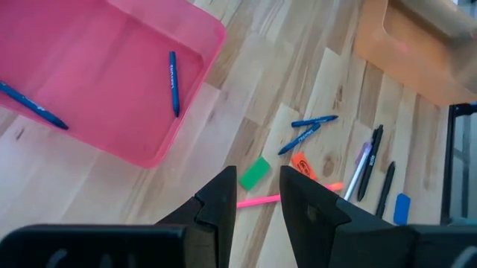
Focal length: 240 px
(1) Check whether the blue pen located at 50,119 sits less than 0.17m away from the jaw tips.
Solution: No.
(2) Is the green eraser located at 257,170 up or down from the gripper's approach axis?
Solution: down
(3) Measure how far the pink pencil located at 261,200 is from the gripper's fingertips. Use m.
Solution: 0.215
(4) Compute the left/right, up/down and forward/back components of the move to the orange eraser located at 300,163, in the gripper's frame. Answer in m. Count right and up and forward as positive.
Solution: 0.075, -0.099, 0.214
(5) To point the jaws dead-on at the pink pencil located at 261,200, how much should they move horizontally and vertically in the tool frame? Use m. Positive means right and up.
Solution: 0.017, -0.131
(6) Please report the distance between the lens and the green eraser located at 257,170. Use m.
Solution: 0.324
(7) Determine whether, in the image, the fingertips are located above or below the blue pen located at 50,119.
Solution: Below.
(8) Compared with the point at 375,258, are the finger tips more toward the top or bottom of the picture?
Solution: Top.
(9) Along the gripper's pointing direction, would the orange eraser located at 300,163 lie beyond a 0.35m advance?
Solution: No.
